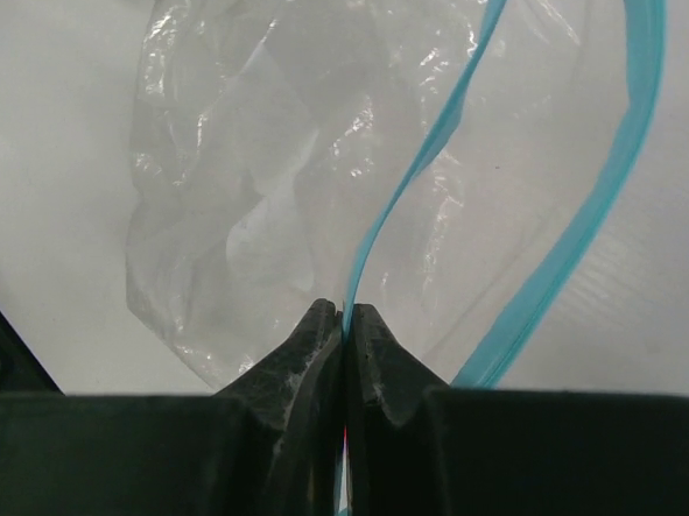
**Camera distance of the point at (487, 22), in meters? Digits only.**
0.293

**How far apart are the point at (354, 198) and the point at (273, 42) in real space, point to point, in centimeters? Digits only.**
12.9

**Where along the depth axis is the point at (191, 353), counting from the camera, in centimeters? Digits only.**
35.4

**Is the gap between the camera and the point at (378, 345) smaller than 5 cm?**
No

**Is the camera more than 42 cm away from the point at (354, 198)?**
No

